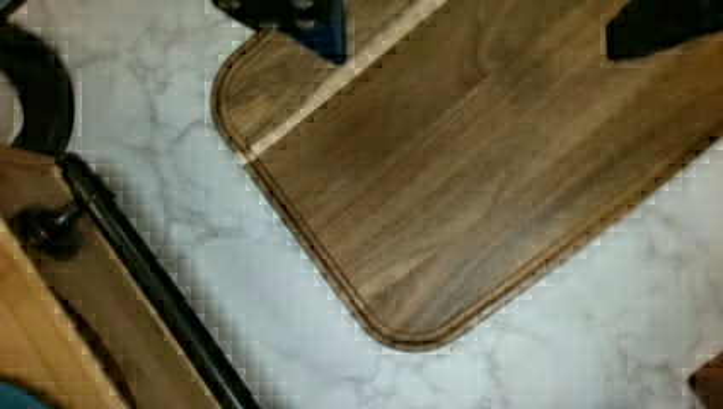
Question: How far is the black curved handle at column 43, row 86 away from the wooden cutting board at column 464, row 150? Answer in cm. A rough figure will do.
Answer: 40 cm.

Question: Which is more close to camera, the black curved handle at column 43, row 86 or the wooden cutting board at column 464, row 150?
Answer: The wooden cutting board.

